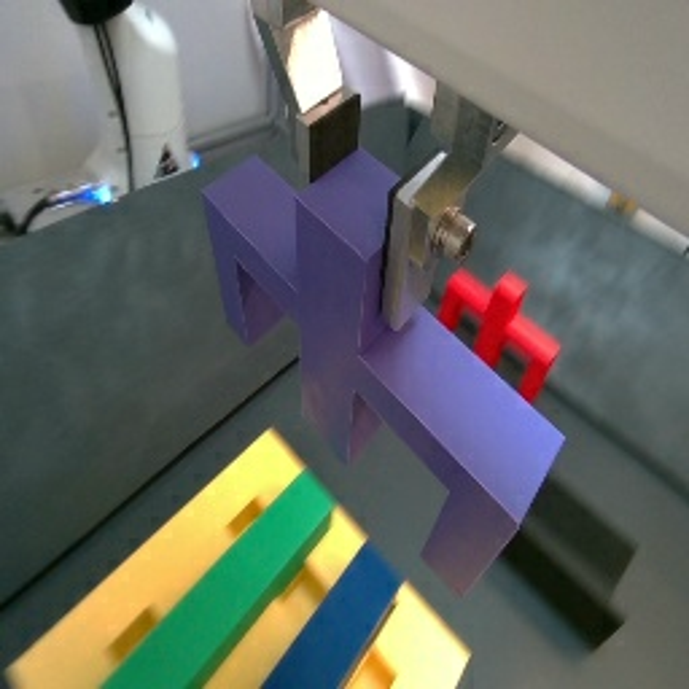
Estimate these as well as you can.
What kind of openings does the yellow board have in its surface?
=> Rectangular slots
distance camera the fixture at x=240, y=588
Roughly is fine.
=> 30cm.
What is the true 3D distance from the spot at x=278, y=448 to the fixture at x=240, y=588? Roughly is fine.
=> 12cm.
Check which of the spot at x=165, y=375 and the spot at x=230, y=593 is farther from the camera.
=> The spot at x=165, y=375.
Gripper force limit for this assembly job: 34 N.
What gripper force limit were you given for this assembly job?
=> 34 N
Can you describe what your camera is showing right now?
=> My gripper is holding a purple three-legged block above a grey surface, with a yellow board carrying green and blue bars below and a red piece behind.
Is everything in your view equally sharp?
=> No, the held piece is fairly clear while the background looks softer and blurry.
Next, the distance between the spot at x=345, y=585 and the spot at x=364, y=663. Roughly is fine.
=> 5cm.
